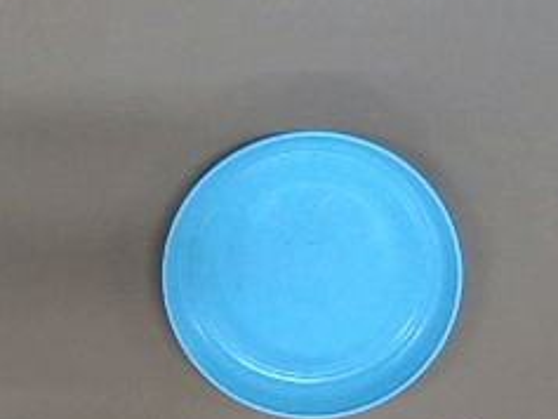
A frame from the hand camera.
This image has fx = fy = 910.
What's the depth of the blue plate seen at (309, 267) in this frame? It's roughly 61.9 cm from the lens.
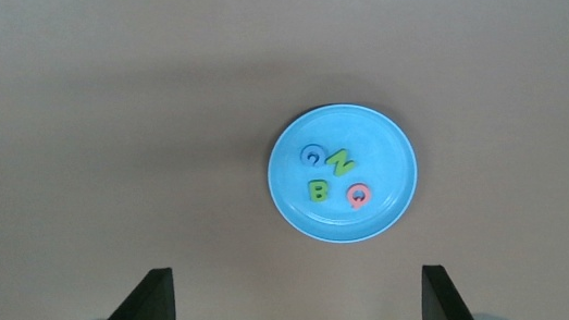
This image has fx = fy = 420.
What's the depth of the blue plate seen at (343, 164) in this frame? It's roughly 57.1 cm from the lens.
